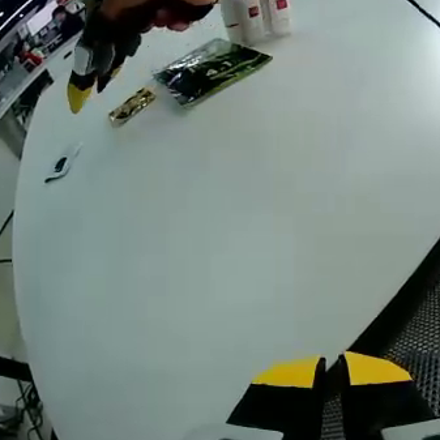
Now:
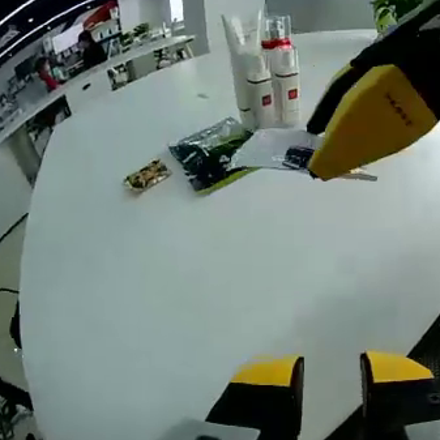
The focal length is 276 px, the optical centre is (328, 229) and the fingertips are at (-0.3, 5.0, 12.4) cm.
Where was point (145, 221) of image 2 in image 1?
[132, 147]
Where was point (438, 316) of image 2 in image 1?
out of view
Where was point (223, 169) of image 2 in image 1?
[212, 80]
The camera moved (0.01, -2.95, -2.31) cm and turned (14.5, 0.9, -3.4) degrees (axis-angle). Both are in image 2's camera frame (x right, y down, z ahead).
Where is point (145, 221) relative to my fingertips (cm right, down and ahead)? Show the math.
Match in image 1: (132, 147)
Lens distortion: too large to triangulate
Depth by eye ≈ 25.5 cm
Right of the camera ≈ -20.0 cm
Down from the camera ≈ -0.9 cm
From the fingertips = (right, down, depth) - fingertips = (-20.0, -0.9, 25.5) - (-0.3, 5.0, 12.4) = (-19.7, -5.9, 13.1) cm
Between the fingers? no
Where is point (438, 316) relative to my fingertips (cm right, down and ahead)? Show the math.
Match in image 1: out of view, so can't triangulate
Depth by eye ≈ 19.7 cm
Right of the camera ≈ 8.6 cm
Down from the camera ≈ 6.8 cm
From the fingertips = (right, down, depth) - fingertips = (8.6, 6.8, 19.7) - (-0.3, 5.0, 12.4) = (8.9, 1.8, 7.3) cm
Between the fingers? no
